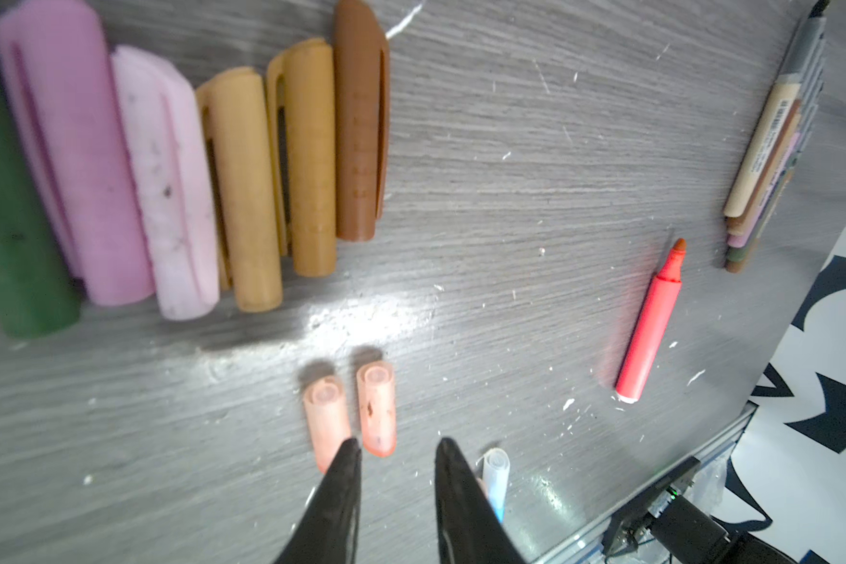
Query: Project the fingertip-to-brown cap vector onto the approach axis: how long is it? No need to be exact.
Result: 0.03 meters in the pointing direction.
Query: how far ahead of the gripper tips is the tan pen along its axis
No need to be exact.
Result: 0.16 meters forward.
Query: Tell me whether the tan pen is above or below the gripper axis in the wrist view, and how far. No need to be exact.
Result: Go 0.07 meters up.
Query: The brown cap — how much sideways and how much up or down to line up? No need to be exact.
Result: 0.01 meters left and 0.08 meters up, then it's aligned.
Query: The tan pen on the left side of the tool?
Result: No
